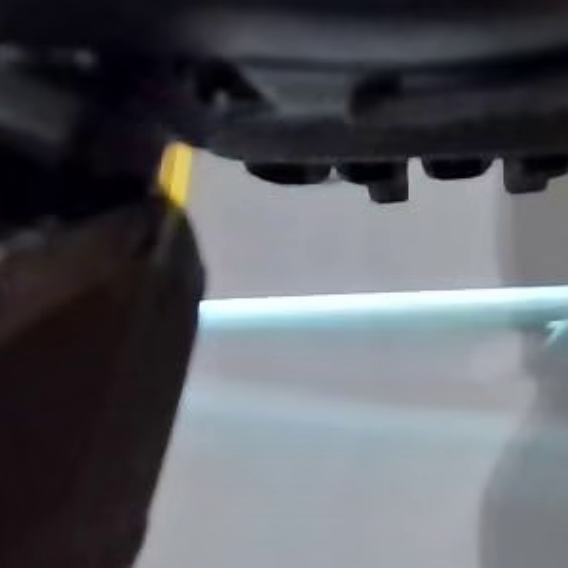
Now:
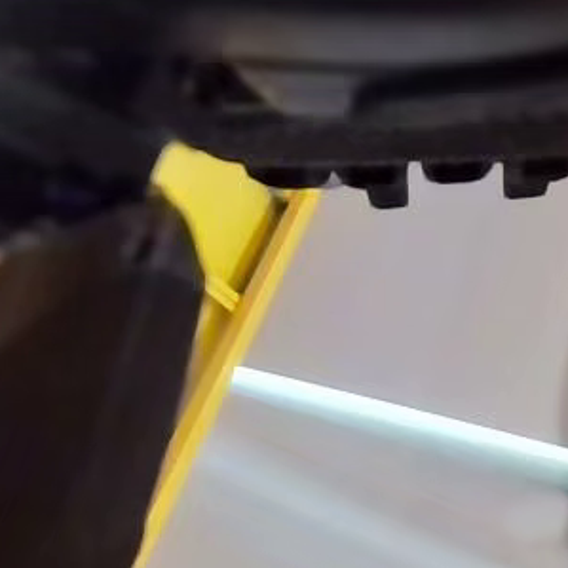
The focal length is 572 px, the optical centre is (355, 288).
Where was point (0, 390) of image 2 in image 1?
on the gripper
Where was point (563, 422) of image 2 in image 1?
[502, 266]
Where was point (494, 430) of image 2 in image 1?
[439, 290]
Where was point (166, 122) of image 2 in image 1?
on the gripper
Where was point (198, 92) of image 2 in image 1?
on the gripper
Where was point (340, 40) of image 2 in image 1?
on the gripper
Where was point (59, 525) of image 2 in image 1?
on the gripper
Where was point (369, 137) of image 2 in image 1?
on the gripper
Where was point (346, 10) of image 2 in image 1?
on the gripper
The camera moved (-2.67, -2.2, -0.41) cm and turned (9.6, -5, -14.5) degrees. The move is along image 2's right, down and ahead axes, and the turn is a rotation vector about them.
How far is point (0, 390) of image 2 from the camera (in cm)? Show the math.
Same point in image 1: it moves with the camera, so can't triangulate
Depth: about 4.7 cm
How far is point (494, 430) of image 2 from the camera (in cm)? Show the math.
Same point in image 1: (439, 290)
Lens distortion: small
With the camera's turn undone = (439, 290) rotated by (-9.6, 5, 14.5) degrees = (477, 415)
Disparity in x = 477 - 494 = -17 px
Pixels from centre = 477 - 355 = 122 px
Depth = (focal length * move right - pixels from centre * move ahead) / disparity = (572 * (-2.67) - 122 * (-0.41)) / (-17) = (-1527.24 - (-50.02)) / (-17) = -1477.22 / (-17) = 86.9 cm
